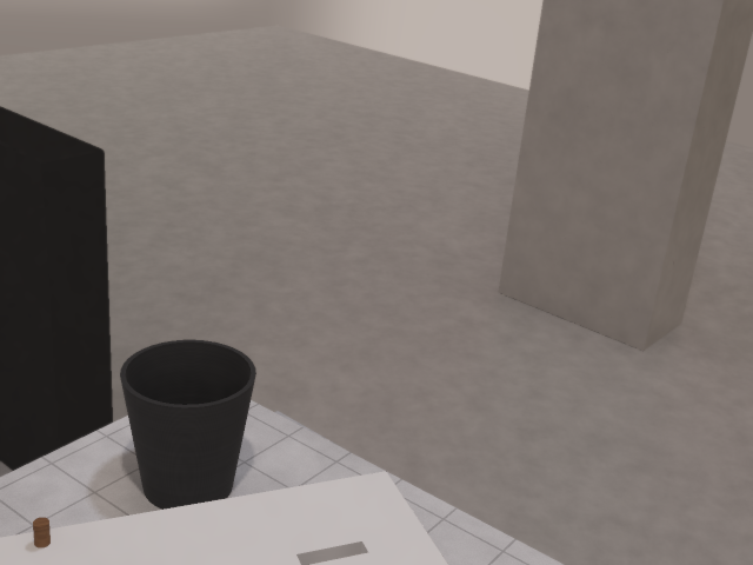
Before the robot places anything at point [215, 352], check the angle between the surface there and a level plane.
81°
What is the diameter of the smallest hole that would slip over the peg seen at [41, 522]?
0.007 m
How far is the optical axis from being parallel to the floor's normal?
65°
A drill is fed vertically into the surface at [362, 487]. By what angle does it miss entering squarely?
0°
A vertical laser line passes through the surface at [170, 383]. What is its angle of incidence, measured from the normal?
81°
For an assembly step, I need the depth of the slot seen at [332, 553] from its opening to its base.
0.007 m
